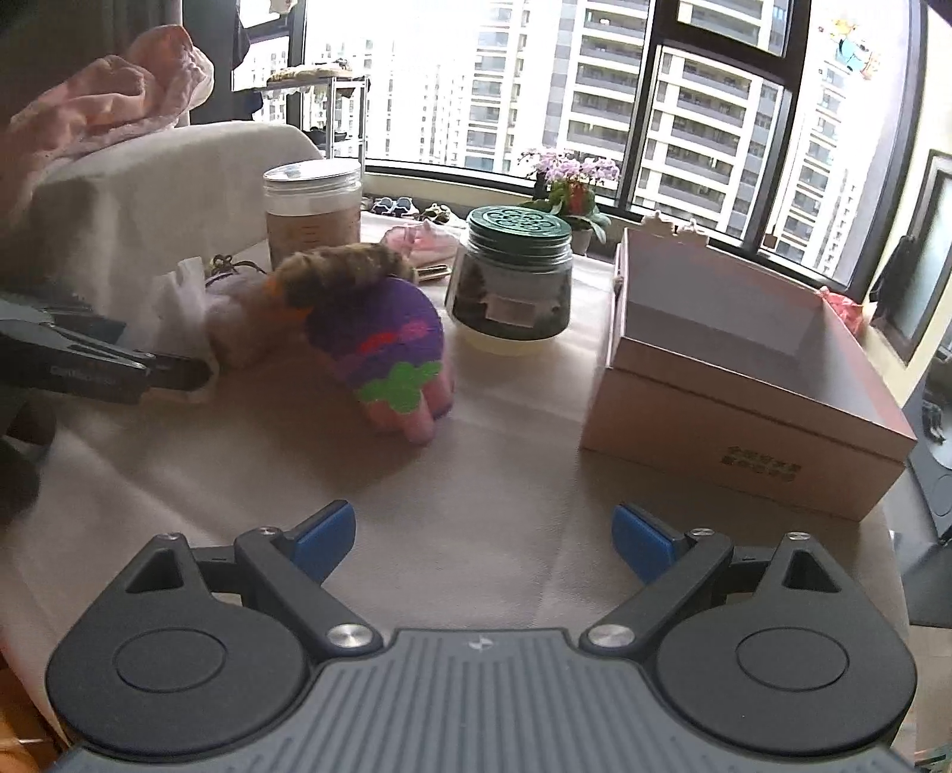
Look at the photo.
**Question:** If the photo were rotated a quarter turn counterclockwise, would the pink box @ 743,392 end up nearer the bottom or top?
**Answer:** Top

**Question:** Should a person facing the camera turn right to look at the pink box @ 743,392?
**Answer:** No

